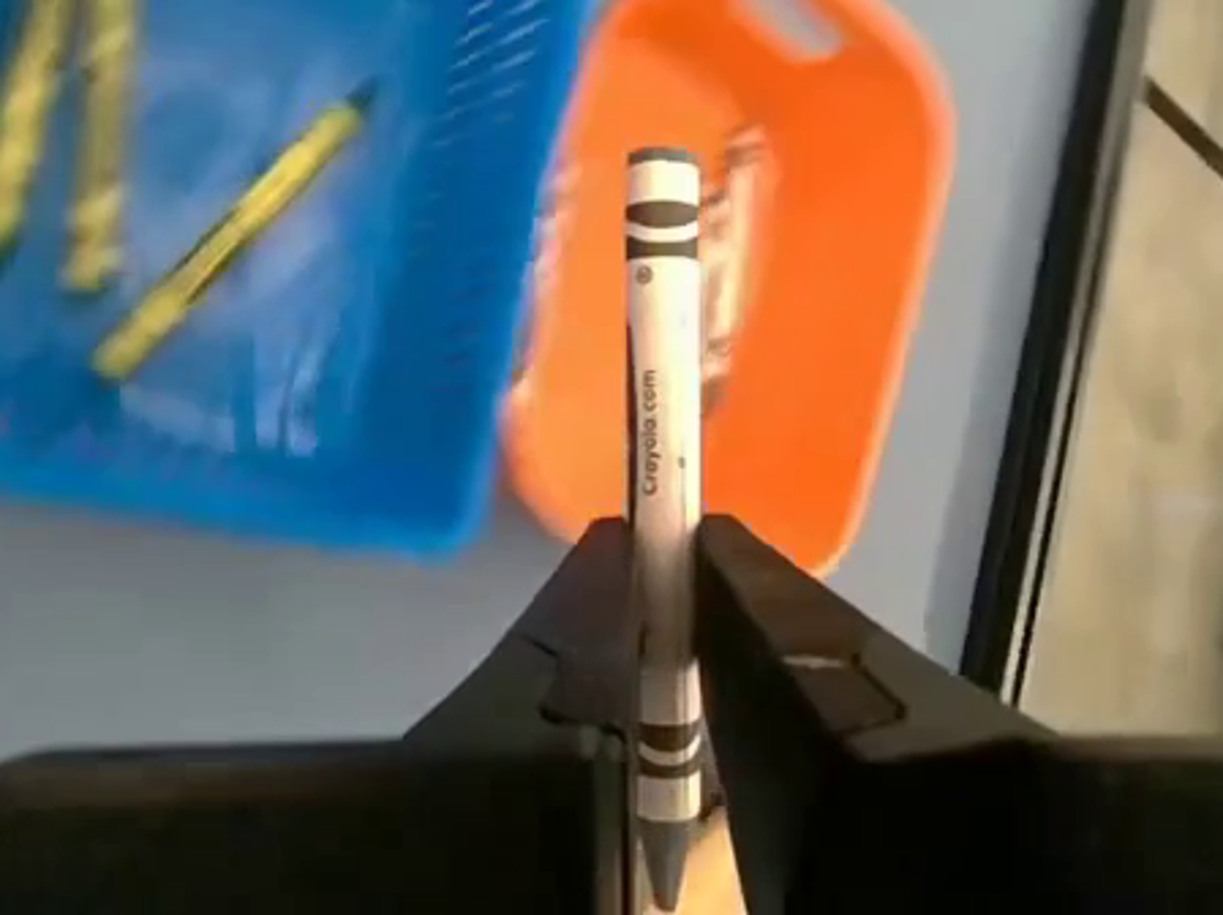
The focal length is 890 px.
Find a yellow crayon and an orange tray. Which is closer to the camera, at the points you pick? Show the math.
Yellow crayon: at (279, 189), depth: about 19.9 cm
Orange tray: at (701, 72), depth: about 26.3 cm
Comparison: 19.9 < 26.3
Closer to the camera: yellow crayon
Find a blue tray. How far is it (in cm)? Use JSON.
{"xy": [295, 426], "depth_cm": 20.8}
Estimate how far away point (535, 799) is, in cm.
3.5
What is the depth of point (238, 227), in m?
0.194
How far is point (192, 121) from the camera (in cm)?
19.6
